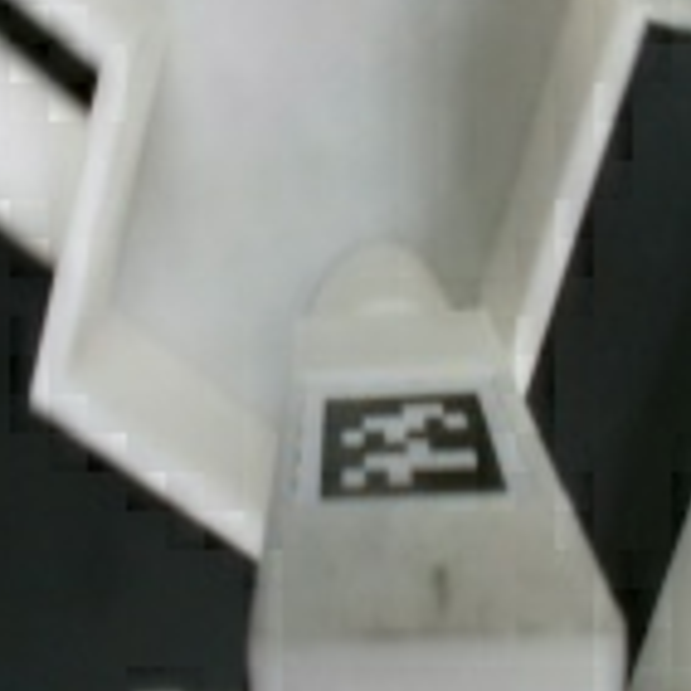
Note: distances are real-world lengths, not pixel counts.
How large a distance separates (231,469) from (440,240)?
4.6 centimetres

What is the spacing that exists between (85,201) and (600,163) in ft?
0.304

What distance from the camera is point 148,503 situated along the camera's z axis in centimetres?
15.5

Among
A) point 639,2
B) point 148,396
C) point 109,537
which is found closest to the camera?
point 639,2

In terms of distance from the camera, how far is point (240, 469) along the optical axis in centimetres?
13.5

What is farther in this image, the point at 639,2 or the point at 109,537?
the point at 109,537

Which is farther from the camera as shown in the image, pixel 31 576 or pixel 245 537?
pixel 31 576

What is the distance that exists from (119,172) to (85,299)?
13 mm

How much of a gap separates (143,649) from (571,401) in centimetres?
9.2

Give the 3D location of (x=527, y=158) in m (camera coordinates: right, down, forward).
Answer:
(0.034, -0.020, 0.142)

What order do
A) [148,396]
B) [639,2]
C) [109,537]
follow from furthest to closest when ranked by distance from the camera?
[109,537] > [148,396] > [639,2]

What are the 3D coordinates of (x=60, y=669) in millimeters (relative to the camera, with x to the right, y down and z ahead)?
(-58, 37, 160)

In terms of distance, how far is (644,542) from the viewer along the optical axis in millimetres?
158

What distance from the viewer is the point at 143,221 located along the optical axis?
0.476ft

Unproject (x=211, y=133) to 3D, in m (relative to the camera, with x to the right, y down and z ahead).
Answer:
(-0.025, -0.022, 0.143)

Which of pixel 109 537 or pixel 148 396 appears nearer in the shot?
pixel 148 396

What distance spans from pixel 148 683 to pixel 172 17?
76 millimetres

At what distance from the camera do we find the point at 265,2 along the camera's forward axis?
0.456 feet

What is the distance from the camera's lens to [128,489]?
15.4 centimetres

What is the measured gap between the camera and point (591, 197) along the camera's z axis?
146mm

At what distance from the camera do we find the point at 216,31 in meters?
0.140

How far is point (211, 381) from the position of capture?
15.0 centimetres
